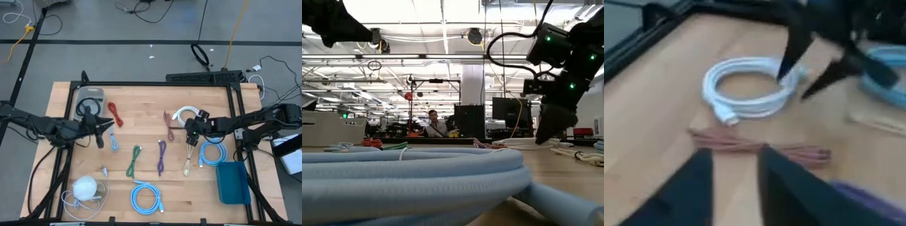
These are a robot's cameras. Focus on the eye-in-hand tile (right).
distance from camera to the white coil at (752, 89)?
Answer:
Roughly 56.4 cm from the viewpoint.
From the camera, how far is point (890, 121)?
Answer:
51.9 cm or so.
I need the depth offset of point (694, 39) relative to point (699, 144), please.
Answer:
Roughly 22.5 cm farther from the camera.
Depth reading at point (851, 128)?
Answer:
The camera is 50.3 cm from point (851, 128).
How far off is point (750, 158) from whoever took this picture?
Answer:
Approximately 44.9 cm.
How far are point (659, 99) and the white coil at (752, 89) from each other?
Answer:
It comes to 13.6 cm.
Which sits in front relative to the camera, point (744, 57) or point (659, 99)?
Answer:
point (659, 99)
